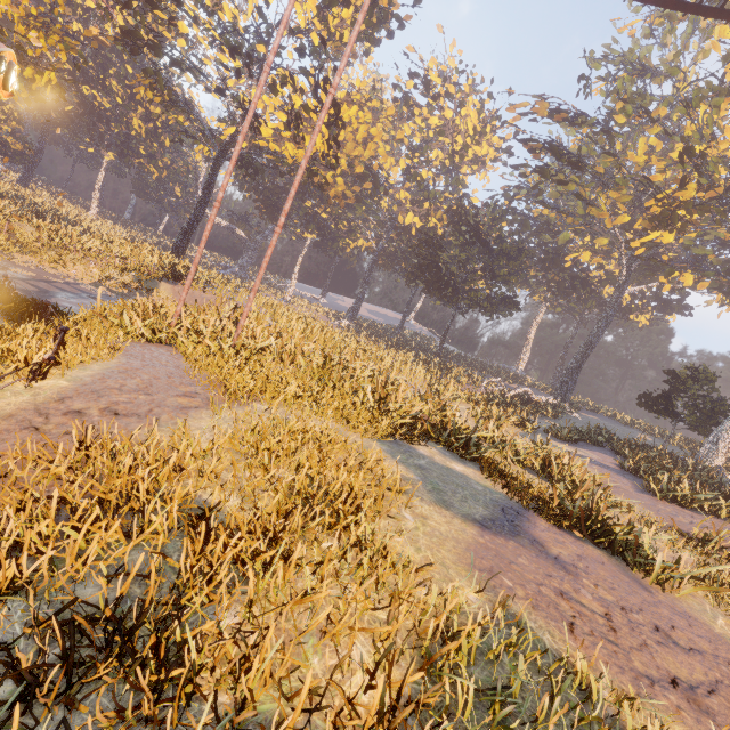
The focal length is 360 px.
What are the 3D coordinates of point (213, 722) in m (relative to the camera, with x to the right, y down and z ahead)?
(-0.96, 2.27, 2.31)

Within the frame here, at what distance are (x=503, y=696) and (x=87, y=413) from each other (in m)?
6.47

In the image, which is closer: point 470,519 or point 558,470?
point 470,519

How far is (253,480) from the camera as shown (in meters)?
4.47

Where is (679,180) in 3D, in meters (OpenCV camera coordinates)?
(20.41, -11.96, 23.70)

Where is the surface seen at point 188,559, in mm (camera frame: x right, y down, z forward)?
(-1493, 1647, 3092)

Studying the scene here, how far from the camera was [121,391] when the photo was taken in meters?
6.55

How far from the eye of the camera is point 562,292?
45656mm

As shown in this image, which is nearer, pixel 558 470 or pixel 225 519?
pixel 225 519

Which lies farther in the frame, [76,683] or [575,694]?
[575,694]

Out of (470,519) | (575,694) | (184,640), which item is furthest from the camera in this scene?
(470,519)

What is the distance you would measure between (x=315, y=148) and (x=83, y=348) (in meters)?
26.3

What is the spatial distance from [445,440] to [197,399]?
6.59 m

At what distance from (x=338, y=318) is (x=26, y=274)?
4116cm

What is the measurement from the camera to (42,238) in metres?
20.0

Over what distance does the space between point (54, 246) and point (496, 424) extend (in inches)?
983

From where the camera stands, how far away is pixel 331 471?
5926mm

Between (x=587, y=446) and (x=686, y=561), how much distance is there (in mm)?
12673

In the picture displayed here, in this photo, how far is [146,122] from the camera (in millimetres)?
45844

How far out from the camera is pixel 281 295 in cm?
6284

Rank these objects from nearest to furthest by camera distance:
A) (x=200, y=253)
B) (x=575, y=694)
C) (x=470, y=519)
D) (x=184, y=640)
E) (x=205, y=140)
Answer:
(x=184, y=640) < (x=575, y=694) < (x=470, y=519) < (x=200, y=253) < (x=205, y=140)

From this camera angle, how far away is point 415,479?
7094 millimetres

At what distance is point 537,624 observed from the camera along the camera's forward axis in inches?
169
